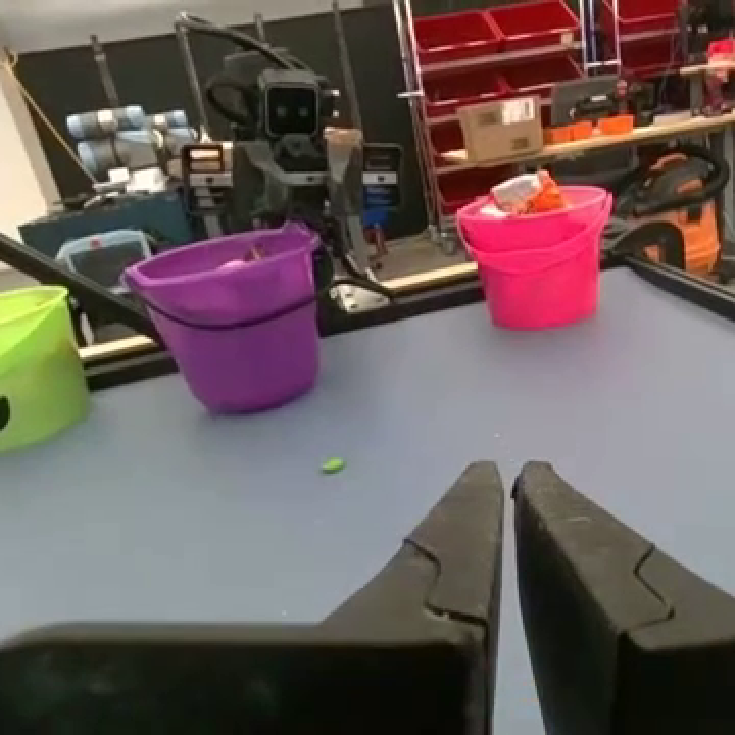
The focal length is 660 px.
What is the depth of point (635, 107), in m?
3.328
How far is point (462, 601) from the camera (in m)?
0.061
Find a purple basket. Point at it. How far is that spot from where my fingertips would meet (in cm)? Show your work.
Where the fingertips would meet: at (512, 483), depth ≈ 10.9 cm
Purple basket: at (233, 313), depth ≈ 51.3 cm
Ahead = object depth − fingertip depth = 51.3 − 10.9 = 40.4 cm
Right of the fingertips ≈ -17.7 cm
Down from the fingertips ≈ -6.3 cm
Distance = √(ahead² + right² + down²) = √(40.4² + (-17.7)² + (-6.3)²) = 44.6 cm
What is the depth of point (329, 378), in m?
0.622
